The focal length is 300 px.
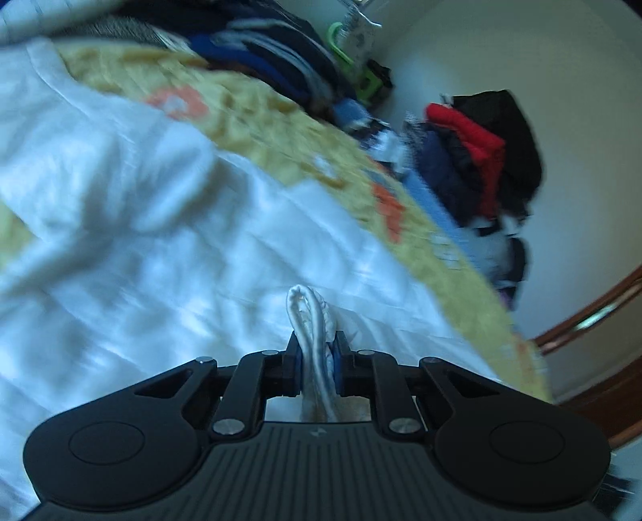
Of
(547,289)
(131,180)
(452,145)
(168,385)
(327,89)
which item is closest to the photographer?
(168,385)

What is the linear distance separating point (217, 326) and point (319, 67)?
49.0cm

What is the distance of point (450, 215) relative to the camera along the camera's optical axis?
1438 millimetres

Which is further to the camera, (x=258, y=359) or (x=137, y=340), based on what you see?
(x=137, y=340)

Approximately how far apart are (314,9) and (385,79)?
83.7cm

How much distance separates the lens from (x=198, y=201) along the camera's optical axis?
0.201 m

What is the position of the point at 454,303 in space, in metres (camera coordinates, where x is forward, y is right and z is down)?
(0.496, 0.245, 0.067)

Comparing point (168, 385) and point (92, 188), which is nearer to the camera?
point (168, 385)

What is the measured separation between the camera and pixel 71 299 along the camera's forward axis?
12.4cm

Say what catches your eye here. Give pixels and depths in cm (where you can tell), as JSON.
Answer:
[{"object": "white quilted puffer jacket", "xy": [169, 225], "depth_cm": 17.9}, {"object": "wooden rail", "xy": [590, 317]}, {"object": "yellow patterned bedcover", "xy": [281, 136], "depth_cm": 39.7}]

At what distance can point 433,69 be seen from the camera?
187.2 centimetres

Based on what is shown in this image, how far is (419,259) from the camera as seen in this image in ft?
1.612

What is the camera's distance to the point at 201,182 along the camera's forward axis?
193 millimetres

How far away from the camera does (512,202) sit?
1.448 m

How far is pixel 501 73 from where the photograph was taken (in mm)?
1549

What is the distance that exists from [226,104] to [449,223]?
0.618 meters

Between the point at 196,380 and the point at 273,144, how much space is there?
345 millimetres

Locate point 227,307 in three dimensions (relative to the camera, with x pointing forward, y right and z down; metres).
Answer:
(0.192, -0.060, 0.027)
